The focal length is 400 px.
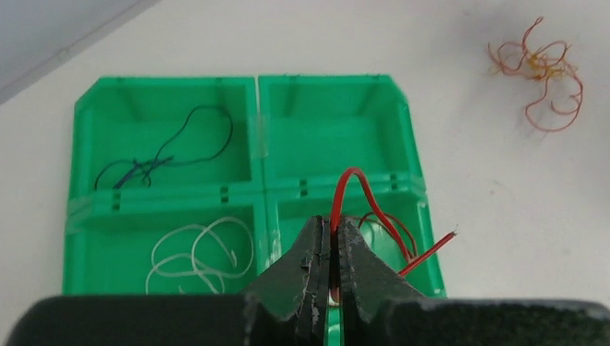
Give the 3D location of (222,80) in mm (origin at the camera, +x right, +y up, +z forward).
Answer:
(-79, 90, 398)

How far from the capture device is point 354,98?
1.466 feet

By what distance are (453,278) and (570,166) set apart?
0.789 feet

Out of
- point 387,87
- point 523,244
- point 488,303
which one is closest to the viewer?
point 488,303

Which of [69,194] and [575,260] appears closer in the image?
[69,194]

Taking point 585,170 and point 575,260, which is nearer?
point 575,260

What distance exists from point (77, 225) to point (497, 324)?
15.59 inches

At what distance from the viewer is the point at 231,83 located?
39.8cm

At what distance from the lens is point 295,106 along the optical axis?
449 millimetres

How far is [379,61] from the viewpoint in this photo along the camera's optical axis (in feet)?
1.728

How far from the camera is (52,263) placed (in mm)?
399

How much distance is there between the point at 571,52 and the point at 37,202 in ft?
2.383

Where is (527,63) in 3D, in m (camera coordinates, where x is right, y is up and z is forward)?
(0.326, 0.161, 0.559)

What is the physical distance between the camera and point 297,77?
409 mm

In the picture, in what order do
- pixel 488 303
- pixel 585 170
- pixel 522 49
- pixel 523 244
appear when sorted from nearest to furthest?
pixel 488 303, pixel 523 244, pixel 585 170, pixel 522 49

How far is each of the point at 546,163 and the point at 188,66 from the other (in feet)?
1.559

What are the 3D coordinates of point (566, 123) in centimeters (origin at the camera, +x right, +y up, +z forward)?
(37.0, 7.1, 53.3)

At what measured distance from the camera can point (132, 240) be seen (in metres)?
0.408

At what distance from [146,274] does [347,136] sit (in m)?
0.262

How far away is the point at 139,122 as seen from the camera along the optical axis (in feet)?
1.465

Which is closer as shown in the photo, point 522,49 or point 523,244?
point 523,244

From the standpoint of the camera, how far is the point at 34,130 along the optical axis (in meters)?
0.442

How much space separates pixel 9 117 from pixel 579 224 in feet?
2.212
